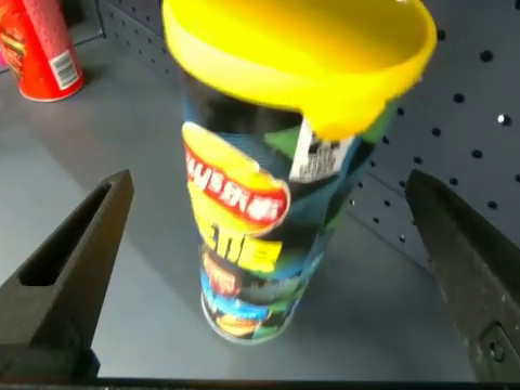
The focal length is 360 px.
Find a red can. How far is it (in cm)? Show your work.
Location: (26, 23)
Endpoints: (3, 57), (66, 27)
Apparent size = √((66 - 3)² + (57 - 27)²) = 70 px
Actual size ≈ 6.3 cm
Distance from the camera = focal length · actual size / apparent size = 360 · 6.3 / 70 = 32.4 cm
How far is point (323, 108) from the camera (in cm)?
7.5
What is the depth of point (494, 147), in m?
0.200
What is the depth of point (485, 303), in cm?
8.2
